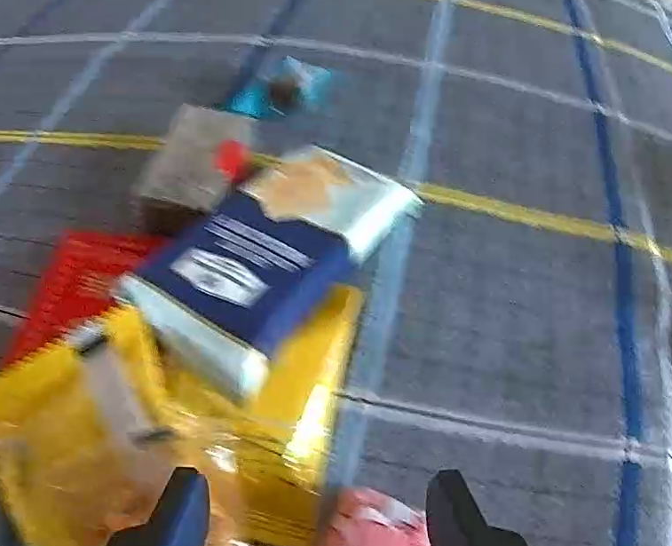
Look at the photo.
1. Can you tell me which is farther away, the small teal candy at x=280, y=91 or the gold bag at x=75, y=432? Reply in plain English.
The small teal candy, I'd say.
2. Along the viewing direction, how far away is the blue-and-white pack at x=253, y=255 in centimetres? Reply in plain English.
Around 18.7 centimeters.
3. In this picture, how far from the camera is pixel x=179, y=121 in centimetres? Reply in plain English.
Roughly 23.3 centimeters.
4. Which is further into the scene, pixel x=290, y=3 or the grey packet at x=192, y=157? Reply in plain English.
pixel x=290, y=3
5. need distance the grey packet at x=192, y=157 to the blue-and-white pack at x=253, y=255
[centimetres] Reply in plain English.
About 6.2 centimeters.
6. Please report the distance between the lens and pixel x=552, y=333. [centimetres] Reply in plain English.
Somewhere near 20.8 centimeters.
